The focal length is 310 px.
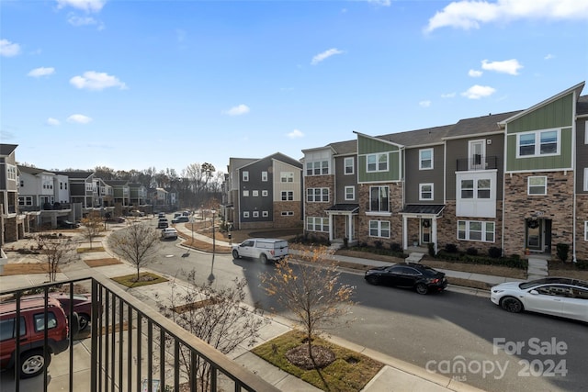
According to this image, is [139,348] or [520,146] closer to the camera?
[139,348]

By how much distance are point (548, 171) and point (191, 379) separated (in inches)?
896

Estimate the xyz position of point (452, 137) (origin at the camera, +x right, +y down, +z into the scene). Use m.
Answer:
(11.05, -4.10, 21.95)

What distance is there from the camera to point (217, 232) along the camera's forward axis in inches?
1581

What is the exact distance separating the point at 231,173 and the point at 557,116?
122ft

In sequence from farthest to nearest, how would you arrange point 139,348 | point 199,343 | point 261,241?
1. point 261,241
2. point 139,348
3. point 199,343

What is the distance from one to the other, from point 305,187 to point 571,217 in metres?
20.0

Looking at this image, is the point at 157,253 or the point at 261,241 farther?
the point at 157,253

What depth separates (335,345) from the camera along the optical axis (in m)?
9.34

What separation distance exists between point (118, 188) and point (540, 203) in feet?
248

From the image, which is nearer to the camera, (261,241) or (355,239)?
(261,241)

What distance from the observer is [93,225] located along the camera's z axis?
30.0 metres

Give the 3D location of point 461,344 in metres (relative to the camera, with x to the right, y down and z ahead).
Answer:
(5.05, 4.49, 9.49)

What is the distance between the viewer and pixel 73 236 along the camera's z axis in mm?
35719

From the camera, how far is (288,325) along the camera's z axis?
11.0 meters

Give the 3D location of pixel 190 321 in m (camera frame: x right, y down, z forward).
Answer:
(-2.18, 2.65, 6.63)

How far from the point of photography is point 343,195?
29172mm

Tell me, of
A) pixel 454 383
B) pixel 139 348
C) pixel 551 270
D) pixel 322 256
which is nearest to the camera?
pixel 139 348

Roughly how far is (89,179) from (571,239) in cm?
6747

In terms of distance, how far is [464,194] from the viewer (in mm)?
21672

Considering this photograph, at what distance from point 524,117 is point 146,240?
2389 centimetres

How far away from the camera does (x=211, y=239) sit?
34.6 metres

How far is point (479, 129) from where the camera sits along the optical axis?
2156cm
